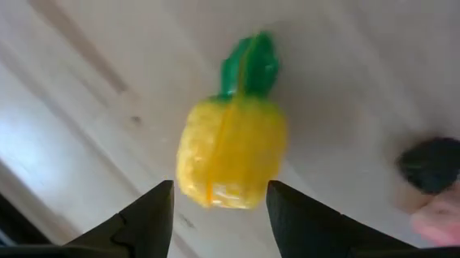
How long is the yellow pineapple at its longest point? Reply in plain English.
In real life, the yellow pineapple is about 8.2 centimetres long.
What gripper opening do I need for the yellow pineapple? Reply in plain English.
The real-world width of the yellow pineapple is close to 4.3 centimetres.
